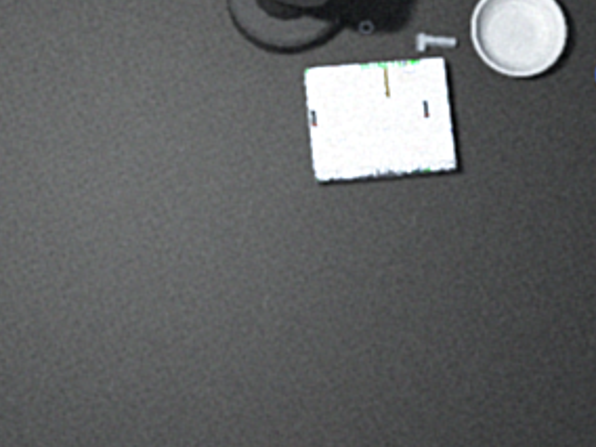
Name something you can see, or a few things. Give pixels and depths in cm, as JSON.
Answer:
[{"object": "box", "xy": [378, 120], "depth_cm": 100.7}, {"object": "bowl", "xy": [519, 30], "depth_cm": 104.8}]

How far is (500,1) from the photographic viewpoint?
1.043 m

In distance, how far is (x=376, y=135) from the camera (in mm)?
1005

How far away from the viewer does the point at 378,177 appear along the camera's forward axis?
1017mm

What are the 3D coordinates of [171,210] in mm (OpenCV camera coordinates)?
(-125, -12, 1002)

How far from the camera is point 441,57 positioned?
3.420ft

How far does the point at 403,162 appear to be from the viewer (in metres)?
1.003

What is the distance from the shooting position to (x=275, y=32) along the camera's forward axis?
3.272 ft

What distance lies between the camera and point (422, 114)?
3.317 ft

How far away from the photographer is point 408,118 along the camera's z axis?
1.009 m

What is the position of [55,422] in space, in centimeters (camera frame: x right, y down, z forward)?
(-23.1, 19.0, 96.7)
